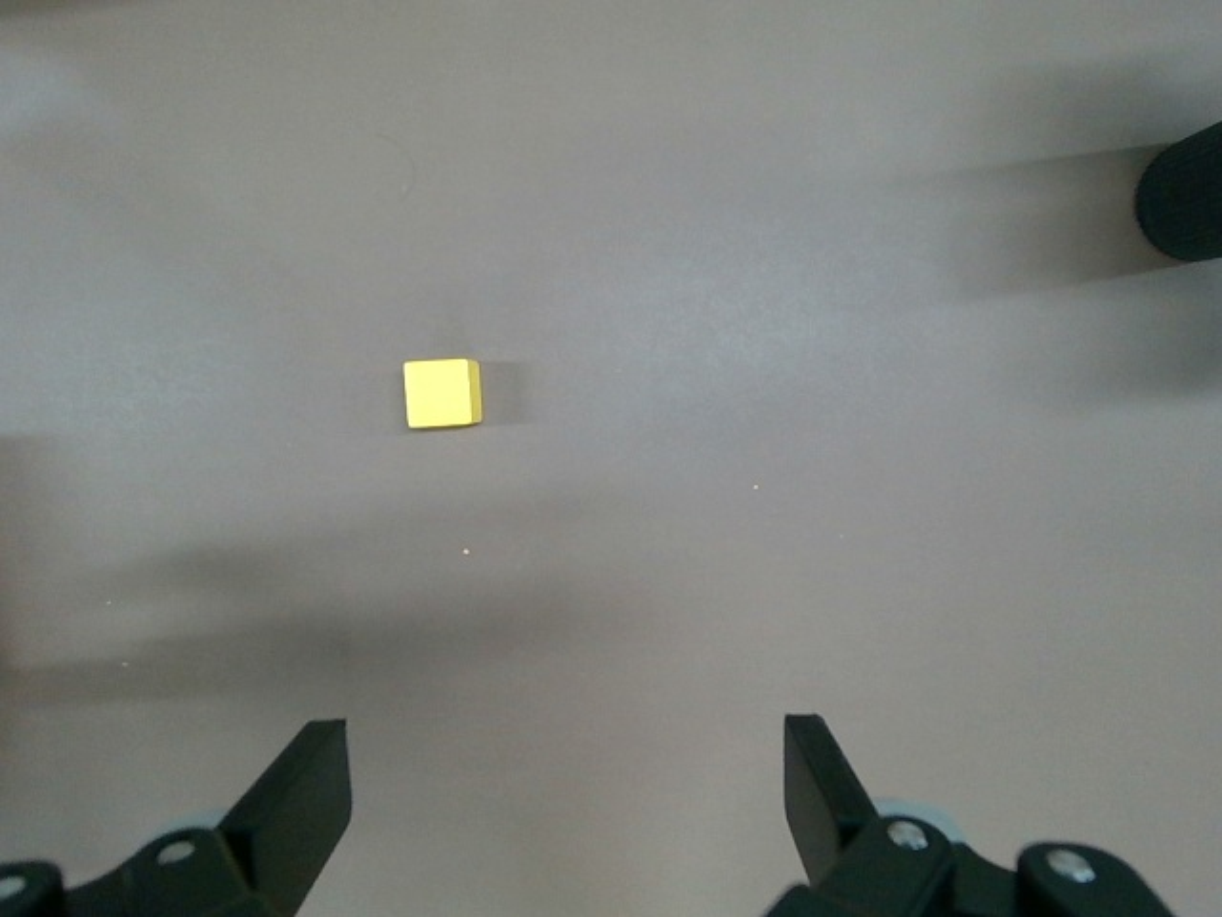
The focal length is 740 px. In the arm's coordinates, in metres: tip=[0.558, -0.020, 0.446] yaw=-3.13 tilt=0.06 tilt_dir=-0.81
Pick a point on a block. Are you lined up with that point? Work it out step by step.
Block: pixel (440, 392)
Going straight down, the gripper lands at: (620, 495)
Error right in the image ≈ -0.134 m
Error up in the image ≈ 0.085 m
Image right, in the arm's axes = (cos(yaw), sin(yaw)) = (cos(-3.13), sin(-3.13)) = (-1.000, -0.012)
Image up, in the arm's axes = (-sin(yaw), cos(yaw)) = (0.012, -1.000)
Move = error right × image right + error up × image up = -0.134 × (-1.000, -0.012) + 0.085 × (0.012, -1.000) = (0.135, -0.083) m
New position = tip + move = (0.558, -0.020) + (0.135, -0.083) = (0.693, -0.103) m
Distance to move = √(0.135² + (-0.083)²) = 0.158 m
Lined up (within 0.02 m)? 0.158 ≥ 0.02, so no
